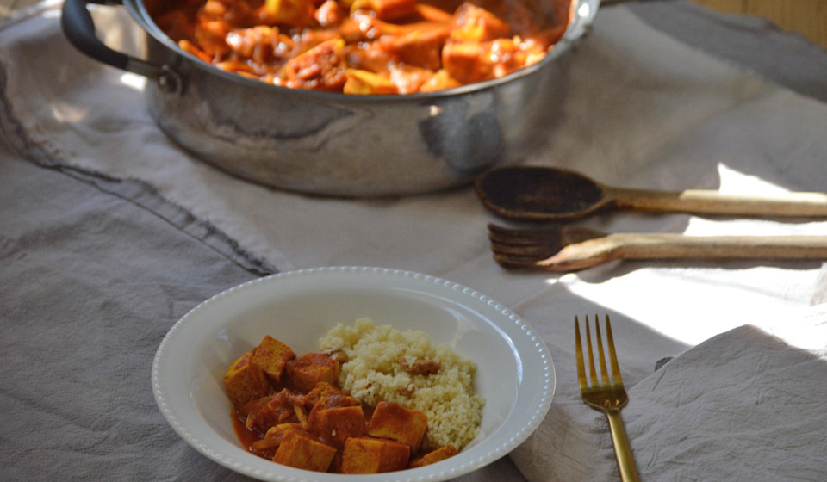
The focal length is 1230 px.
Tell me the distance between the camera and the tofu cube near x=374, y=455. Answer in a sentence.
The tofu cube near x=374, y=455 is at a depth of 609mm.

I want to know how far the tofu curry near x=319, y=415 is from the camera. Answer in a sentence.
Seen from the camera, the tofu curry near x=319, y=415 lies at a depth of 626mm.

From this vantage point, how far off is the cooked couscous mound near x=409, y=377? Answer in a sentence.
The depth of the cooked couscous mound near x=409, y=377 is 670mm.

